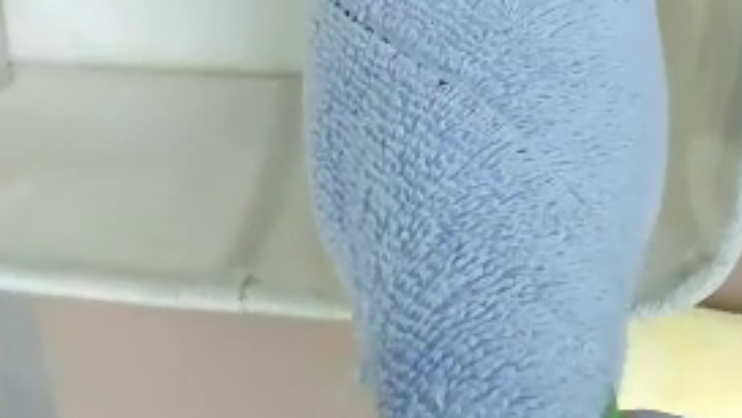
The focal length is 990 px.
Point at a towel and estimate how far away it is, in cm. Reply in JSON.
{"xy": [484, 83], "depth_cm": 13.2}
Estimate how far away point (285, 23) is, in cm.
38.8
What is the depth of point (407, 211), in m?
0.127
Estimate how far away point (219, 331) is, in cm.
46.4
